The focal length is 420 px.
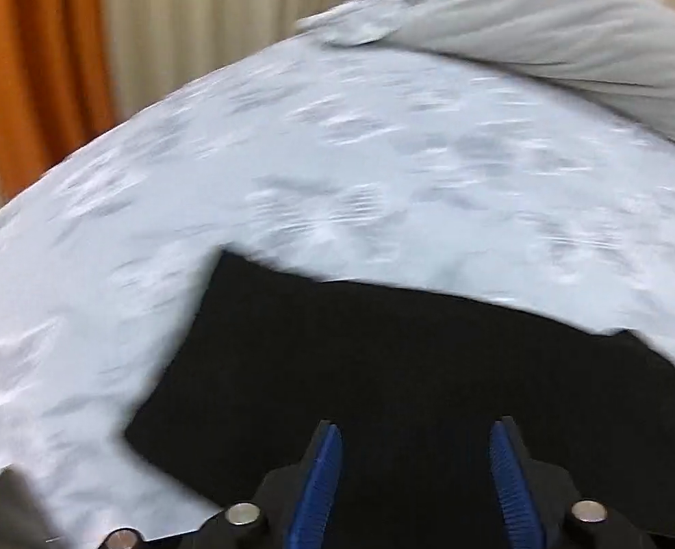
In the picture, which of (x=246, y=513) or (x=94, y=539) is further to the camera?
(x=94, y=539)

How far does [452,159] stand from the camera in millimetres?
459

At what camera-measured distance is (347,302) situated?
0.29 metres

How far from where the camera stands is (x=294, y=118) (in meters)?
0.50

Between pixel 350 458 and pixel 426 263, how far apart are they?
0.576 ft

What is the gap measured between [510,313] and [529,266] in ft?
0.29

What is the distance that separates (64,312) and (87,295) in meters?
0.03

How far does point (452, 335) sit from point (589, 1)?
29.30 inches

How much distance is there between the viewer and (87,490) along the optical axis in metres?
0.20

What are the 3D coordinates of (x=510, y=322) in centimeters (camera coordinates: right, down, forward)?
(11.8, 3.2, 27.5)

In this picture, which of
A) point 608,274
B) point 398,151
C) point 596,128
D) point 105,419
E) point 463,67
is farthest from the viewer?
point 463,67

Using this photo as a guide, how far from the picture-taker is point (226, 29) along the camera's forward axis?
4.270 feet

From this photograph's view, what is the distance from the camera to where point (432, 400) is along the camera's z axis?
243mm

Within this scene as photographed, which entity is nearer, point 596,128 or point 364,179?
point 364,179

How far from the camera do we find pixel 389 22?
0.70 m

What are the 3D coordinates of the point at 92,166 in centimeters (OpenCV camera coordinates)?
(-28.9, -13.2, 42.7)

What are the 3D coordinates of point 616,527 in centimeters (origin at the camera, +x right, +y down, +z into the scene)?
(5.0, 4.6, 5.5)

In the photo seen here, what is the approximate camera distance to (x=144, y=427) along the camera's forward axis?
0.23 meters

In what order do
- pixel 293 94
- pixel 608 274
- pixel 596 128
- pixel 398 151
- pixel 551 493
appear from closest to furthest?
pixel 551 493 → pixel 608 274 → pixel 398 151 → pixel 293 94 → pixel 596 128

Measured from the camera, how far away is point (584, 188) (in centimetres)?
45.6

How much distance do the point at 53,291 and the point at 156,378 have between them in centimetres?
14.4

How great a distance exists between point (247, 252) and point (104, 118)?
3.283 feet
